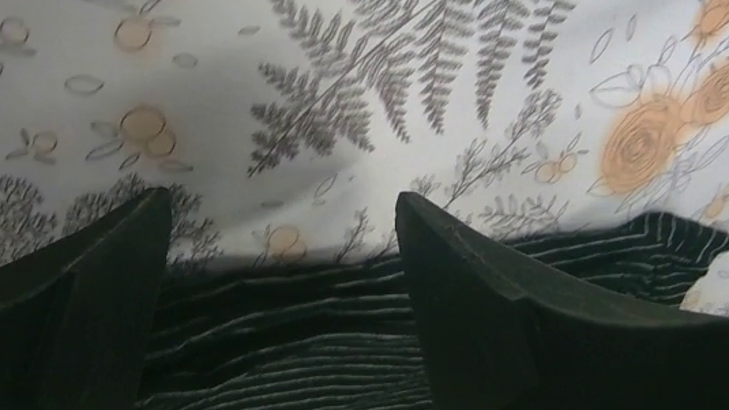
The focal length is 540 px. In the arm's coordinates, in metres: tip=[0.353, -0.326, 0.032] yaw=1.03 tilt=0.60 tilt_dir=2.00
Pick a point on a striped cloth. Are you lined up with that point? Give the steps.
Striped cloth: at (274, 364)
Going straight down, the gripper lands at: (266, 182)
Error right in the picture ≈ -0.001 m
Error up in the picture ≈ -0.062 m
Picture right, in the arm's axes = (cos(yaw), sin(yaw)) = (cos(1.03), sin(1.03)) = (0.515, 0.857)
Picture up, in the arm's axes = (-sin(yaw), cos(yaw)) = (-0.857, 0.515)
Move = error right · picture right + error up · picture up = -0.001 · (0.515, 0.857) + (-0.062) · (-0.857, 0.515) = (0.053, -0.033) m
New position = tip + move = (0.353, -0.326) + (0.053, -0.033) = (0.406, -0.359) m
Length of the move = √(0.053² + (-0.033)²) = 0.062 m
Lined up (within 0.02 m)? 0.062 ≥ 0.02, so no
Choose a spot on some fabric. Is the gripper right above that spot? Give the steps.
Fabric: at (289, 14)
Going straight down, the gripper lands at: (266, 182)
Error right in the picture ≈ 0.006 m
Error up in the picture ≈ 0.049 m
Picture right, in the arm's axes = (cos(yaw), sin(yaw)) = (cos(1.03), sin(1.03)) = (0.515, 0.857)
Picture up, in the arm's axes = (-sin(yaw), cos(yaw)) = (-0.857, 0.515)
Move = error right · picture right + error up · picture up = 0.006 · (0.515, 0.857) + 0.049 · (-0.857, 0.515) = (-0.039, 0.030) m
New position = tip + move = (0.353, -0.326) + (-0.039, 0.030) = (0.314, -0.296) m
Length of the move = √((-0.039)² + 0.030²) = 0.049 m
Lined up (within 0.02 m)? 0.049 ≥ 0.02, so no
